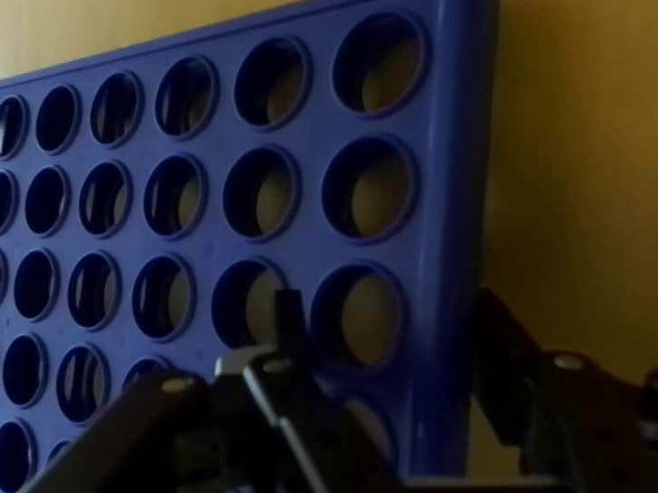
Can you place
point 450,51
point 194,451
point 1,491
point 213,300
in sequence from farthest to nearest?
point 1,491
point 213,300
point 450,51
point 194,451

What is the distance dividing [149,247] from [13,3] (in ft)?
0.600

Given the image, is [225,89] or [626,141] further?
[225,89]

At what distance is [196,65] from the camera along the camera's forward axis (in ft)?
0.634

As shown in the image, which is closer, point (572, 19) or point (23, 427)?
point (572, 19)

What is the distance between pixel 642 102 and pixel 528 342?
0.061 metres

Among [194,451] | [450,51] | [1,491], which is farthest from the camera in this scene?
[1,491]

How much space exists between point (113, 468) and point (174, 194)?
0.118m

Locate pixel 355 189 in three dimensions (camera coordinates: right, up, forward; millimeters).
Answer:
(7, 16, 184)

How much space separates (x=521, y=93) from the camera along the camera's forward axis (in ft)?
0.562

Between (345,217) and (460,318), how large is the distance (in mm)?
39

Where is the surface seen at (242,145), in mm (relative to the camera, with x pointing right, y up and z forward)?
(-24, 27, 178)

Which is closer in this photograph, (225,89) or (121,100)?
(225,89)

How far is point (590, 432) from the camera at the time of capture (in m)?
0.102

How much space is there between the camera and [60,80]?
8.84 inches

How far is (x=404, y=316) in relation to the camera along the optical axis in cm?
14.8

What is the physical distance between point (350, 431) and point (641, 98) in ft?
0.350

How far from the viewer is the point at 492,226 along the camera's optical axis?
6.94 inches

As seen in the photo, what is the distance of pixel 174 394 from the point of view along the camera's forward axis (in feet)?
0.368

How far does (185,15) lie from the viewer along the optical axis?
0.238m

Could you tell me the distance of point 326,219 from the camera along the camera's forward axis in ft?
0.533

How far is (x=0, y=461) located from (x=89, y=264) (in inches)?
3.02

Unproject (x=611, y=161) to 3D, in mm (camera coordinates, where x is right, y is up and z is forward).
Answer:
(64, 20, 160)
